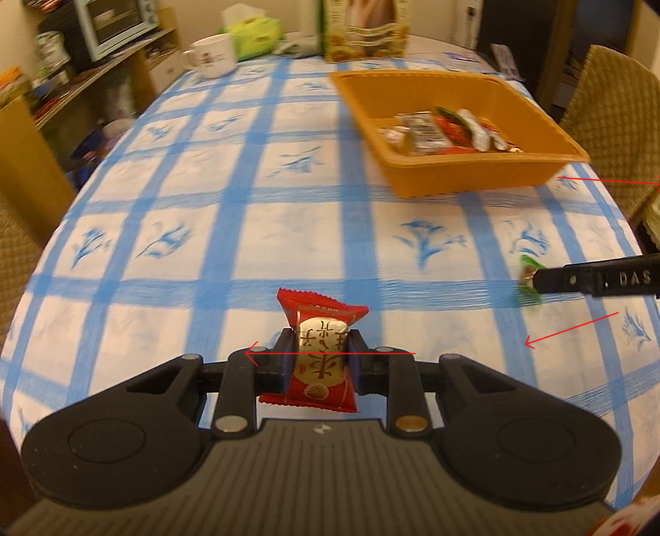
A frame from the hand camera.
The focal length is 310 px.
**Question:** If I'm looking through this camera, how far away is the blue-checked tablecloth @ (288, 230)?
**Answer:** It's 10.6 in away.

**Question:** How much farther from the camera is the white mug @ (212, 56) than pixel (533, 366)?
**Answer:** Approximately 11.5 in.

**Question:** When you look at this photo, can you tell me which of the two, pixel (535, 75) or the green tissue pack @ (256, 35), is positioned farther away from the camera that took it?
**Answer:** Farther: pixel (535, 75)

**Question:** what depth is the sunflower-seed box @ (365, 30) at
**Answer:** 18.9 in.

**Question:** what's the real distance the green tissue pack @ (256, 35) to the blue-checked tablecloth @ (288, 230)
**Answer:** Roughly 22.6 in in a straight line.

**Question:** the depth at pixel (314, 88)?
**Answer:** About 17.7 in.

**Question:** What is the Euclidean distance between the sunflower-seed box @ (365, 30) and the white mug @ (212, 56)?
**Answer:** The distance is about 12.0 in.

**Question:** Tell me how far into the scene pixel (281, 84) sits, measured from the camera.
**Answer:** About 18.4 in from the camera.

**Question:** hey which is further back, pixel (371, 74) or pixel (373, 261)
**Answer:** Pixel (371, 74) is further away.

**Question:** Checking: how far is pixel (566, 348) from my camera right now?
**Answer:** The depth is 7.4 in.

